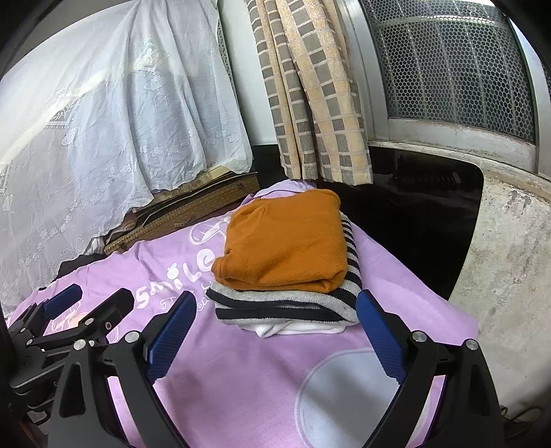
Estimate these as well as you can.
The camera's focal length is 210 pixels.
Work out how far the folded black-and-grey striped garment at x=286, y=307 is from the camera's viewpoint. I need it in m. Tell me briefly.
Maybe 0.233 m.
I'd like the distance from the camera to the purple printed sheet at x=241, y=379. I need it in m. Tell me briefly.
About 0.221 m.
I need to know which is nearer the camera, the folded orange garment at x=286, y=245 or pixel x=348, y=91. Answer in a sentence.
That's the folded orange garment at x=286, y=245.
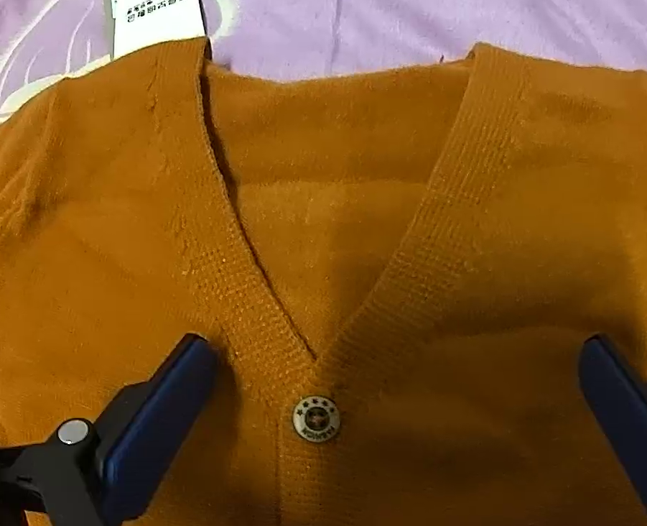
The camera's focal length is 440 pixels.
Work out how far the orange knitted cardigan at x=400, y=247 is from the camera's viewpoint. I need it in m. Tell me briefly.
Maybe 0.126 m.
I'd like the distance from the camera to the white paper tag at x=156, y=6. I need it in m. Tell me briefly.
About 0.191 m.
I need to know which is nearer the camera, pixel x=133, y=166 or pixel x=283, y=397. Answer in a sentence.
That's pixel x=283, y=397.
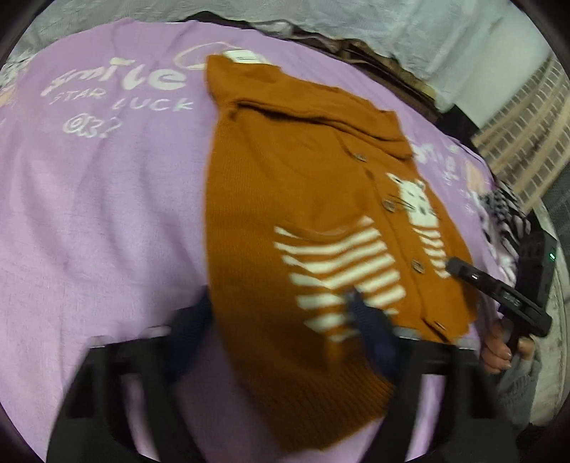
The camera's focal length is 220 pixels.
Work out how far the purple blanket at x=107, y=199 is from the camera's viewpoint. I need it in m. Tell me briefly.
Maybe 0.102 m.
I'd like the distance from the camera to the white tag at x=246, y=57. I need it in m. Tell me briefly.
About 0.280 m.
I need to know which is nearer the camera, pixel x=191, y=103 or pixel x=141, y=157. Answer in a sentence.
That's pixel x=141, y=157.
